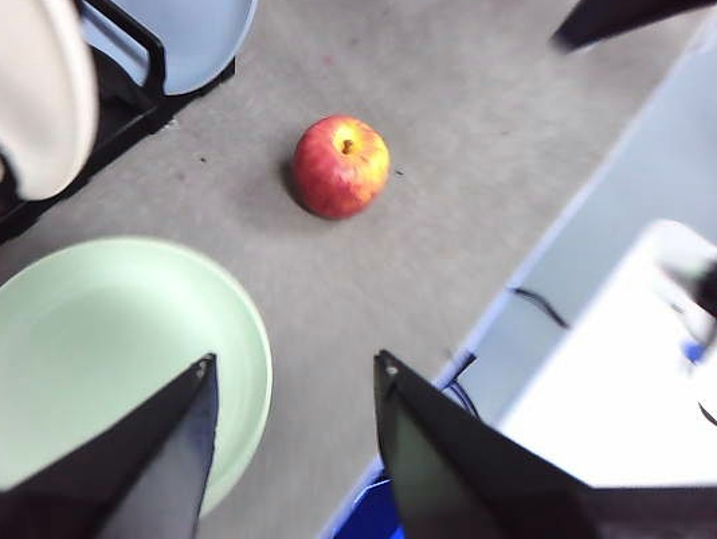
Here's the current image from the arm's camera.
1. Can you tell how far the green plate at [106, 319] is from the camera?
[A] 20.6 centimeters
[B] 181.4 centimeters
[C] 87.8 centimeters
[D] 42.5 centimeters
D
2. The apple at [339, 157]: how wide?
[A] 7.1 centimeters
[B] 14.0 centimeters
A
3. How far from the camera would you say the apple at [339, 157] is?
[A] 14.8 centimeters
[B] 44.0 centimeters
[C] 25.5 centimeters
B
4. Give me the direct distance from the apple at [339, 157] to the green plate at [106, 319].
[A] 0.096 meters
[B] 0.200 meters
B
